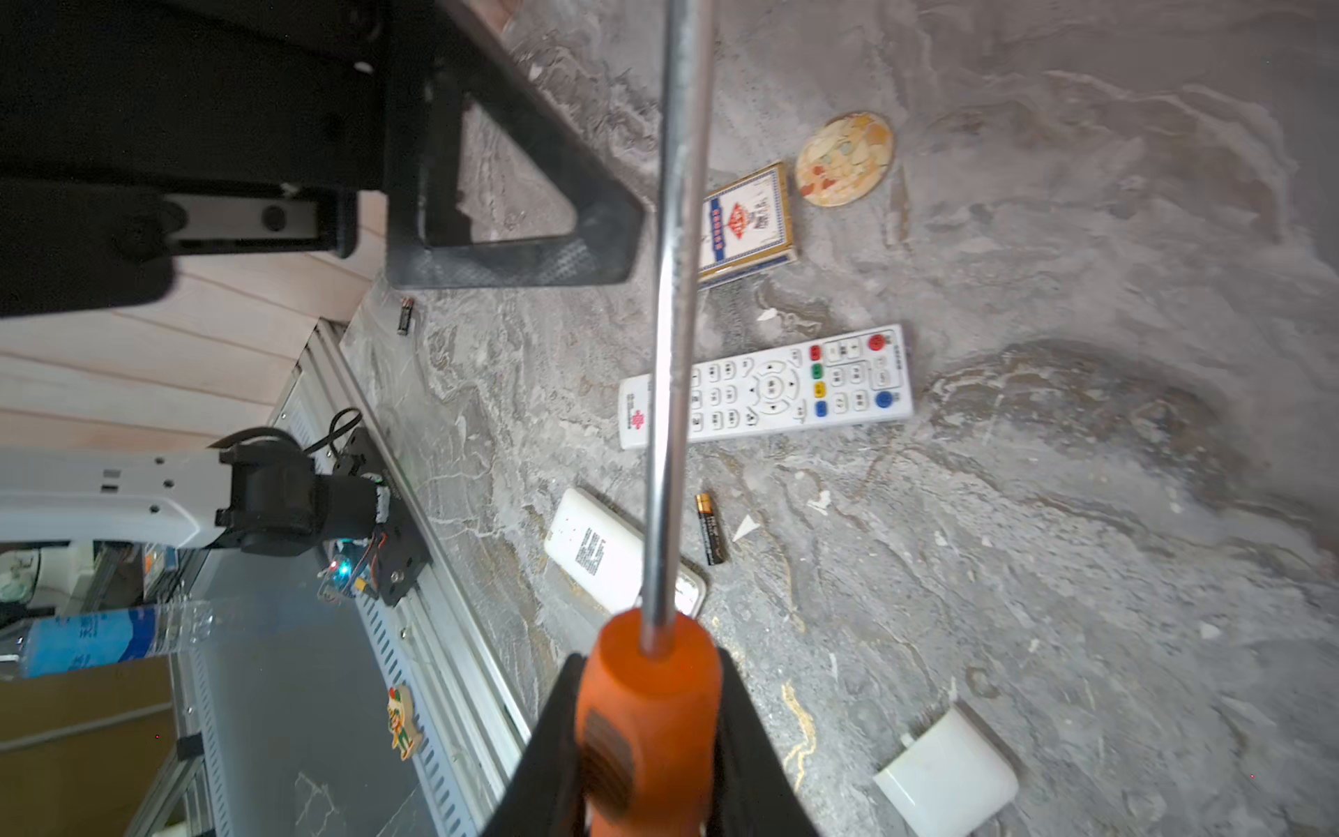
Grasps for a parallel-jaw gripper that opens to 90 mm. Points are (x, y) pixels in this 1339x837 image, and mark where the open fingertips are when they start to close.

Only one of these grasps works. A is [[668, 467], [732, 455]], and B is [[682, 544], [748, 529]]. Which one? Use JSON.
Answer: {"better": "B", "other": "misses"}

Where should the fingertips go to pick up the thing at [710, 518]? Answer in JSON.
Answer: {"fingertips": [[692, 535], [734, 518]]}

